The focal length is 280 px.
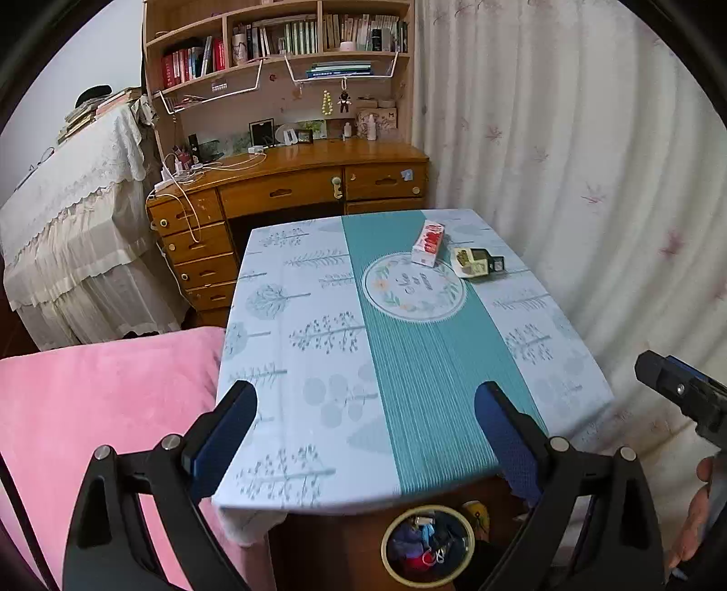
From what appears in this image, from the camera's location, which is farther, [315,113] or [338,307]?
[315,113]

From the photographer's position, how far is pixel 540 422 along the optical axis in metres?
0.323

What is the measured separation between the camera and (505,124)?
0.545 meters

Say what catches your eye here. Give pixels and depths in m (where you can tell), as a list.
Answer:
- pink bed cover [96,409]
- small dark box [493,264]: 0.508 m
- wooden desk [291,182]: 0.945 m
- pale green packet [468,262]: 0.508 m
- clothed table [291,346]: 0.431 m
- round yellow-rimmed bin [427,544]: 0.550 m

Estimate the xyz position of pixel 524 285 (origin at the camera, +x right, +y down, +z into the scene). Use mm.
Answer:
(345, -47, 527)

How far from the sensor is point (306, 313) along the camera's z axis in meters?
0.481

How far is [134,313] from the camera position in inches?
41.10

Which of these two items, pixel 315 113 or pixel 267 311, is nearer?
pixel 267 311

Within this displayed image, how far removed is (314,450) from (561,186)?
2.099 feet

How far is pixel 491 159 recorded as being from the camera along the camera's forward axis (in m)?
0.658

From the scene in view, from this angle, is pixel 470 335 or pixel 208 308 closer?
pixel 470 335

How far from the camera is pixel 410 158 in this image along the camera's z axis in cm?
95.8

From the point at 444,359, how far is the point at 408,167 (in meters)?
0.848

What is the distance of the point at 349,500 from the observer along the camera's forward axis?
273 mm

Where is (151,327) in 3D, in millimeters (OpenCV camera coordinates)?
(-1065, 101, 1116)

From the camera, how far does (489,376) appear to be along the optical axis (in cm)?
38.5

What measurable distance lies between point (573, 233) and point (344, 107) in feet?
3.249

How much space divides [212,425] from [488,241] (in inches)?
27.78
